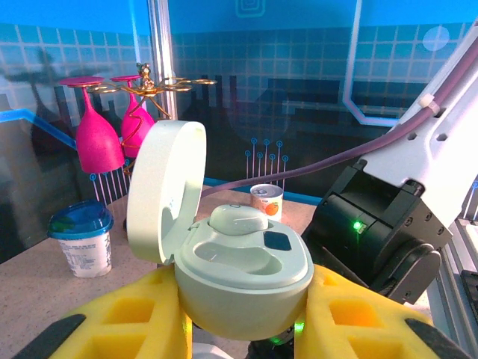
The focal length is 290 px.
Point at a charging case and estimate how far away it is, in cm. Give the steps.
Position in the image: (243, 284)
Edges: (137, 155), (289, 327)
Span in pixels = √((289 - 137)² + (327 - 155)²) = 230 px
Real span ≈ 5.6 cm
Distance = focal length · real span / span in pixels = 290 · 5.6 / 230 = 7.1 cm
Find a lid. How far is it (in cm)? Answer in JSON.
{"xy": [172, 209], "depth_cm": 9.5}
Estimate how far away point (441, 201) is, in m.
0.186
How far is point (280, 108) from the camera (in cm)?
74.5
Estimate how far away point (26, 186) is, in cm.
55.4
